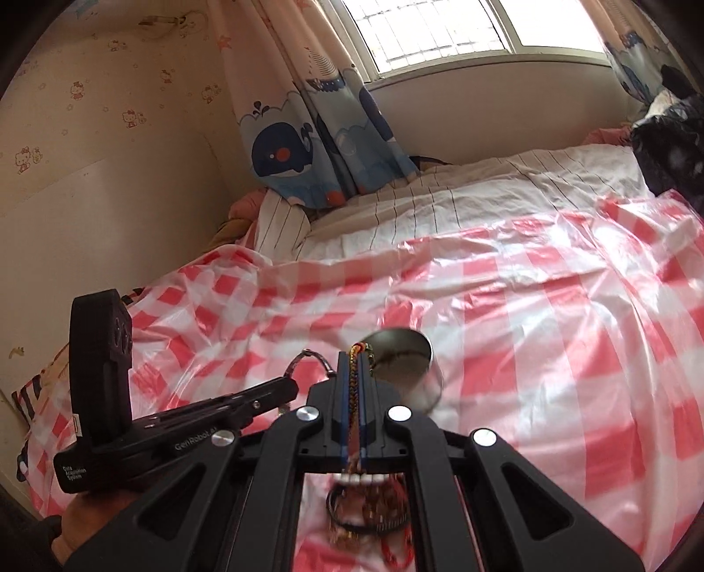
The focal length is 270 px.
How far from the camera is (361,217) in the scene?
749 mm

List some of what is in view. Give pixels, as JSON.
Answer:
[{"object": "bright window", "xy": [440, 34]}]

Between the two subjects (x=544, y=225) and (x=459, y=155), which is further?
(x=459, y=155)

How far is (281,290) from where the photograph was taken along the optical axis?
585 millimetres

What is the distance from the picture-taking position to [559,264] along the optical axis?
30.5 centimetres

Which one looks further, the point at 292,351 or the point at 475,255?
the point at 475,255

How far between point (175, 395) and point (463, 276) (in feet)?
1.677

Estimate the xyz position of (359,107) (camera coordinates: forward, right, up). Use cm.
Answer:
(75.7, 1.9, 63.4)

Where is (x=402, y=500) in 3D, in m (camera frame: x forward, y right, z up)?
(0.161, 0.038, -0.156)

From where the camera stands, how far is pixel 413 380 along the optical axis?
280 mm

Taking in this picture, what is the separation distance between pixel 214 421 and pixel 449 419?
19.7cm

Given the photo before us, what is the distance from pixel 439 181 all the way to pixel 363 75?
1.821 ft

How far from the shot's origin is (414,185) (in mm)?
793

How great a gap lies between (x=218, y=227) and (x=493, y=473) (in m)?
1.279

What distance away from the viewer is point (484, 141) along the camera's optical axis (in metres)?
0.776

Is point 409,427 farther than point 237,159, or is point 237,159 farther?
point 237,159

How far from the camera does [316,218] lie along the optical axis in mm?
906

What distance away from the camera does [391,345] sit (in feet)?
1.006
